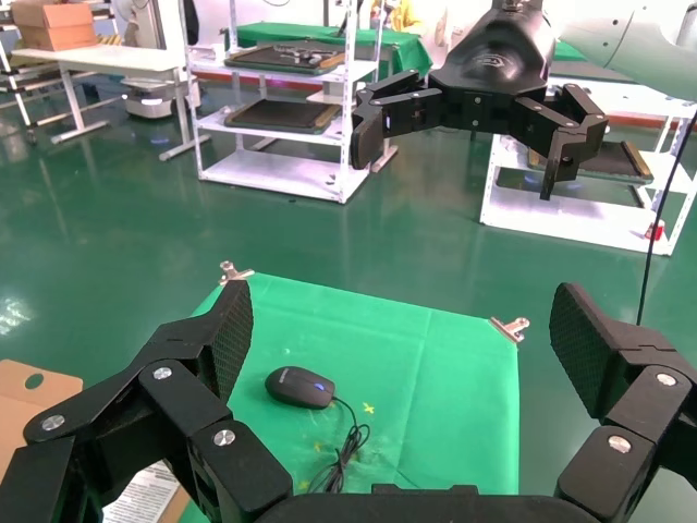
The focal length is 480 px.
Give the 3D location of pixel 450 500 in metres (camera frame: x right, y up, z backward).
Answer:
(0.015, -0.036, -0.070)

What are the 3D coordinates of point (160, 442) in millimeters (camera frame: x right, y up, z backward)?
(-41, -40, -106)

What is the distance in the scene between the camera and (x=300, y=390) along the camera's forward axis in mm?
687

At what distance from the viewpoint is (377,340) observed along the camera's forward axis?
81.4 centimetres

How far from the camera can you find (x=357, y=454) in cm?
63.0

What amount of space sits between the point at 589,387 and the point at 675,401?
0.121 feet

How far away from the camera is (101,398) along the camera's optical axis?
0.332 ft

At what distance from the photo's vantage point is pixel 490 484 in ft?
1.96

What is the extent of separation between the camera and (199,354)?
11.8 centimetres

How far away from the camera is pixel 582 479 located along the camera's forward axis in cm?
7.5

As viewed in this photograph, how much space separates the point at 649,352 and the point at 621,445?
0.142ft

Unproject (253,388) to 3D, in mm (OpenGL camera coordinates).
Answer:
(-143, -192, -724)

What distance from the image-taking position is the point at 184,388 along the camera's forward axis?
101 millimetres

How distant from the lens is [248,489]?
76 mm
